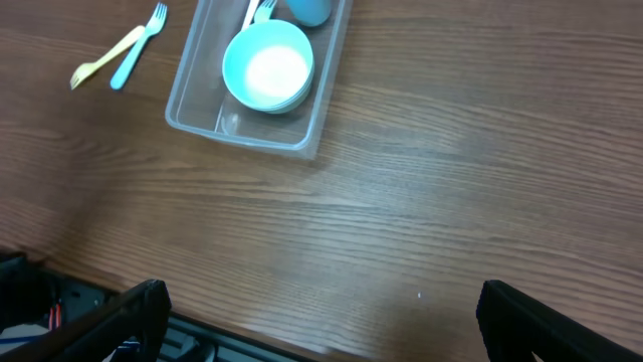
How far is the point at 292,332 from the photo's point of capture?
1.362 ft

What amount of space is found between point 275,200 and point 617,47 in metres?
0.48

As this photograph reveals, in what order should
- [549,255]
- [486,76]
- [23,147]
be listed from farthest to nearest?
[23,147] → [486,76] → [549,255]

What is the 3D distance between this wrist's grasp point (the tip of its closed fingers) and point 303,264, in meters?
0.34

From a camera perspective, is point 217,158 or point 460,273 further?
point 217,158

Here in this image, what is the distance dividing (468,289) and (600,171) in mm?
211

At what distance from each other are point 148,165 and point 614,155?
24.62 inches

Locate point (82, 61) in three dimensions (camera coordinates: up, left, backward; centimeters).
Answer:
(20.4, 40.9, -55.9)

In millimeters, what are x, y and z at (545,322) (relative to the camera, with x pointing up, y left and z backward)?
(-30, -48, -68)

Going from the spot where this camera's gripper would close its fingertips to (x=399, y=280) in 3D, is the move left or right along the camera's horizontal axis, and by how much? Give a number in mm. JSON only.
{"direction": "right", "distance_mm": 100}

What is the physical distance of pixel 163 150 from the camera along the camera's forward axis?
0.50 metres

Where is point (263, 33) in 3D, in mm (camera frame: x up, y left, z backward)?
(199, 75, -443)

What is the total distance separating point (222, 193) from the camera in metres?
0.47

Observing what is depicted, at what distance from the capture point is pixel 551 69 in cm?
41.7

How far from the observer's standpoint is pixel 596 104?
400 millimetres

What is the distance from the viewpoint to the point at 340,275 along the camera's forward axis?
0.42 metres

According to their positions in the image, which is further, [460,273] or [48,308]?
[48,308]

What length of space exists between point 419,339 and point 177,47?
21.83 inches

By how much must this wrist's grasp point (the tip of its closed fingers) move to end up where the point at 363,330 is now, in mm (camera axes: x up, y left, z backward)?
(-151, -55, -305)

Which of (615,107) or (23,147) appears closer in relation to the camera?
(615,107)

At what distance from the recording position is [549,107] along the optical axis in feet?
1.34

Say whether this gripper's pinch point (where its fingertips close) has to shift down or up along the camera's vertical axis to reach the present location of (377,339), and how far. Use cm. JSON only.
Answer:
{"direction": "down", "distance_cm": 16.0}

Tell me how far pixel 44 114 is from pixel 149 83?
0.663 ft

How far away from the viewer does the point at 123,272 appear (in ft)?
1.55

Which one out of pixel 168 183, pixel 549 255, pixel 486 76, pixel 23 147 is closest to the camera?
pixel 549 255

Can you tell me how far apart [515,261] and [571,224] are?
7.8 centimetres

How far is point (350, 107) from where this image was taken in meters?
0.46
